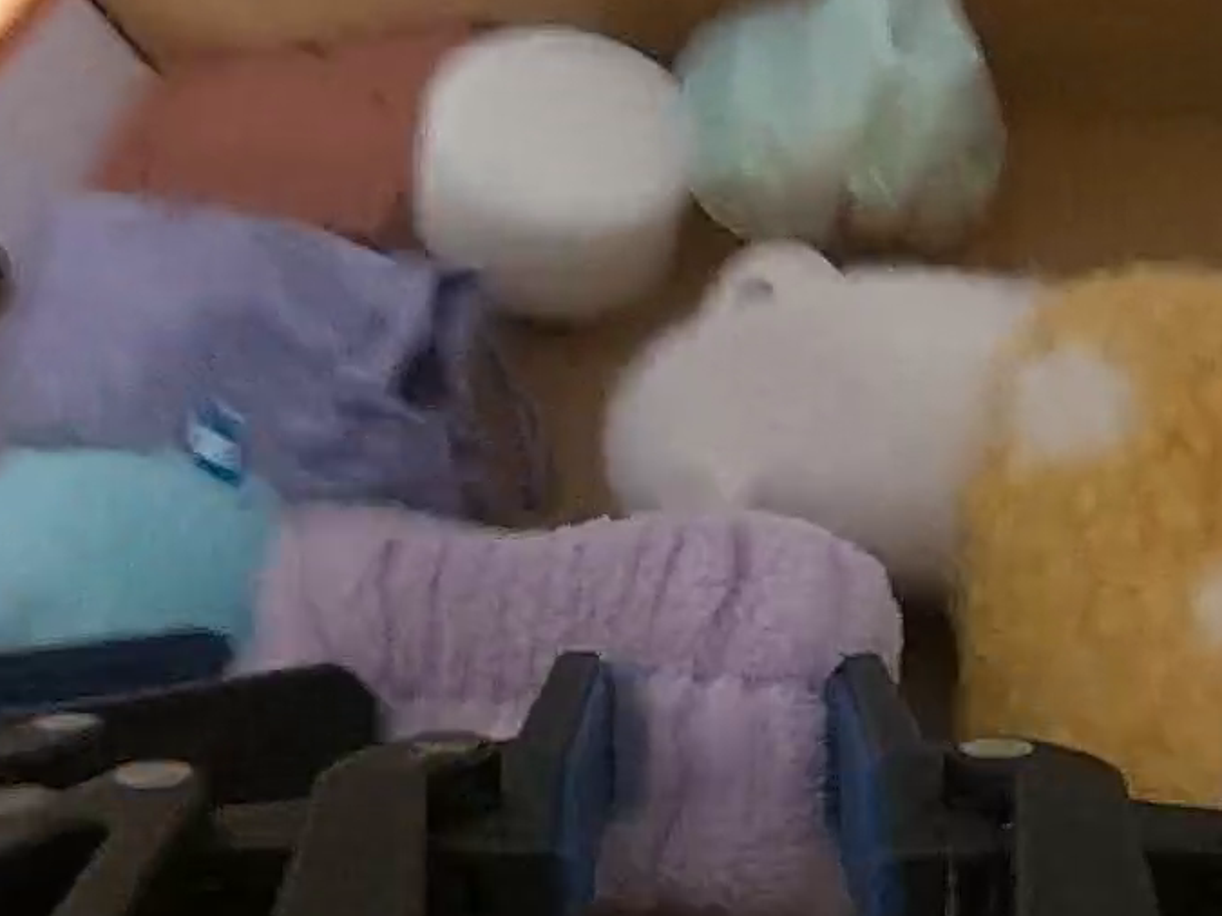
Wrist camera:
> To get to the white soft ball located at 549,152, must the purple cloth located at 348,357 move right or left in the picture?
Right
> Is the white soft ball farther from the camera or closer to it than the plush animal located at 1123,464?
Farther
> right or left: where does the purple cloth located at 348,357 have to go to get to the plush animal?
Right
